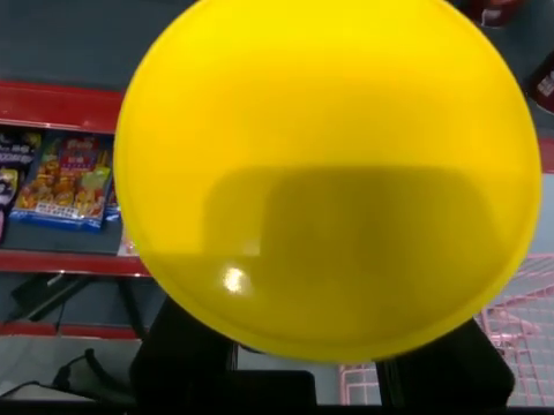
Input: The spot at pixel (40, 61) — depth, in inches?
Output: 14.1 in
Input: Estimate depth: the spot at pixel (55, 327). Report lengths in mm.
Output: 1018 mm
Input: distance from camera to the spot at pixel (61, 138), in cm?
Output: 76.7 cm
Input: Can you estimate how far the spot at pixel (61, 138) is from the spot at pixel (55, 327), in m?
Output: 0.556 m
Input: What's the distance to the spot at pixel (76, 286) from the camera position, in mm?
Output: 1039 mm
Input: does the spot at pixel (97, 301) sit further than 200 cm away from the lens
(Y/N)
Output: N
